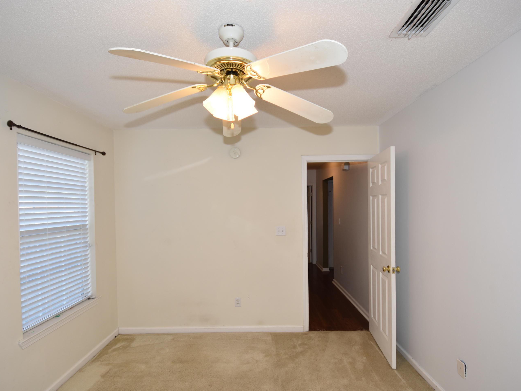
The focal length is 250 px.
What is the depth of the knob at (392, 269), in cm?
241.2
